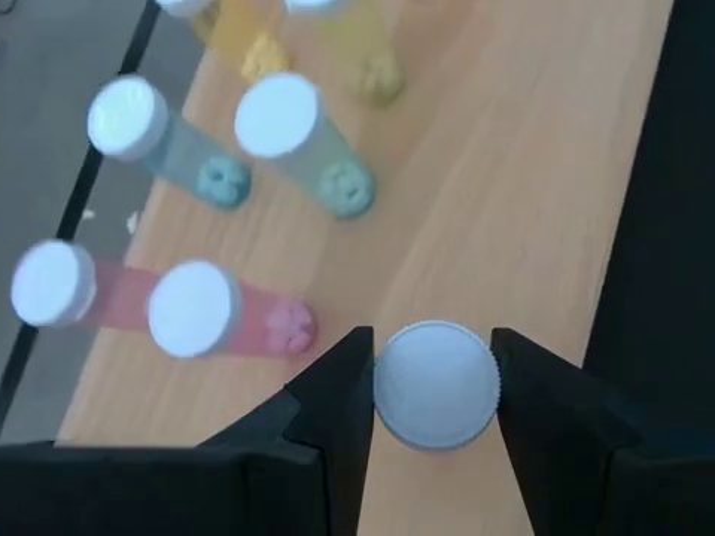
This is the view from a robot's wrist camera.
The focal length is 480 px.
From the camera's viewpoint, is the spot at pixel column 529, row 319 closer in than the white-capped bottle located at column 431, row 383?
No
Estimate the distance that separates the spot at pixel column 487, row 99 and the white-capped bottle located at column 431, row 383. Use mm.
133
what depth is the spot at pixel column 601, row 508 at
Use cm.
5.9
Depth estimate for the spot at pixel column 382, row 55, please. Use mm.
182
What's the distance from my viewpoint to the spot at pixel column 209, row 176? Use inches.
7.5
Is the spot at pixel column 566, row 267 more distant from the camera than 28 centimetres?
No
